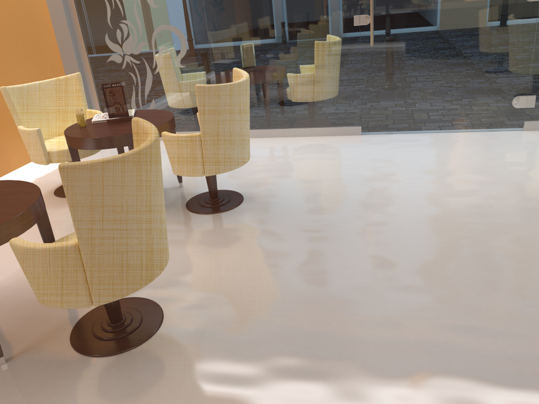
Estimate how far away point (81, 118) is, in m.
3.738
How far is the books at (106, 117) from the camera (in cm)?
400.2
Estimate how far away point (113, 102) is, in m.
3.731
